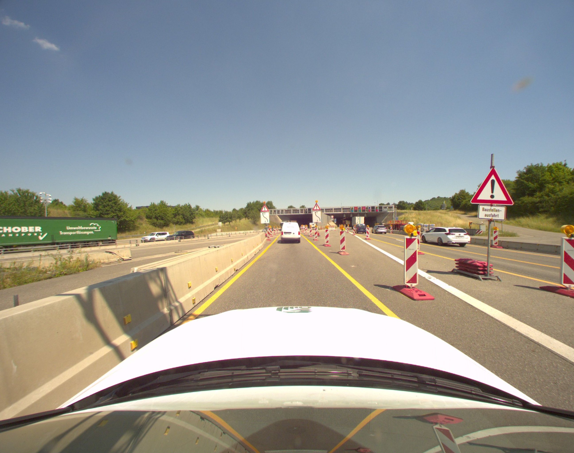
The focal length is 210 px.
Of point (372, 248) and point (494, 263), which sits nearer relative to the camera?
point (494, 263)

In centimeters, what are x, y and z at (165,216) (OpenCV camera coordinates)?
(-3892, -264, 6674)

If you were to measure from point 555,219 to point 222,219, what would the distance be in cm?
7998

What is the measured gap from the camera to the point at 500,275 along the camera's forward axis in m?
6.55

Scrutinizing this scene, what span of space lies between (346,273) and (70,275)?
29.8 ft

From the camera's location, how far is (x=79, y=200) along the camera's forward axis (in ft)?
155

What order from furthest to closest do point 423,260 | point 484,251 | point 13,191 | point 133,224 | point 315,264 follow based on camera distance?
1. point 133,224
2. point 13,191
3. point 484,251
4. point 423,260
5. point 315,264

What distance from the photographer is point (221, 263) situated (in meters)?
6.03

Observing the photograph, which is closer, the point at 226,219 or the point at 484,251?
the point at 484,251

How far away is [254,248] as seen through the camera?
1186 centimetres

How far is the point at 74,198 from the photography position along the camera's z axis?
46.6m

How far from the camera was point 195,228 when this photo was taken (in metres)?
77.7

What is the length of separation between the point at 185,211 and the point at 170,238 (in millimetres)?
52207

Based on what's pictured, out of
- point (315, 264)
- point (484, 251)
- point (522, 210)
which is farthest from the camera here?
point (522, 210)

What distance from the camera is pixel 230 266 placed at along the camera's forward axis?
681 cm

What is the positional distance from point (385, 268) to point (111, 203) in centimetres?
6224

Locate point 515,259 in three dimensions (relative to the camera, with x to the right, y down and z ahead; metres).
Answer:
(10.51, 1.58, 10.04)

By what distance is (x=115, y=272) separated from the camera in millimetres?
7581

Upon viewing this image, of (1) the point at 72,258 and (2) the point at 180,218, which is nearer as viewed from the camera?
(1) the point at 72,258

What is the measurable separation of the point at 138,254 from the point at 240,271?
405 inches

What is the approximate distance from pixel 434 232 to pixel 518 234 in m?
25.5

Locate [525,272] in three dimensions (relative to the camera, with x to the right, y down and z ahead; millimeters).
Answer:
(7822, 1554, 7173)

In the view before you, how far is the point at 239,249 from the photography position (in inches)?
328
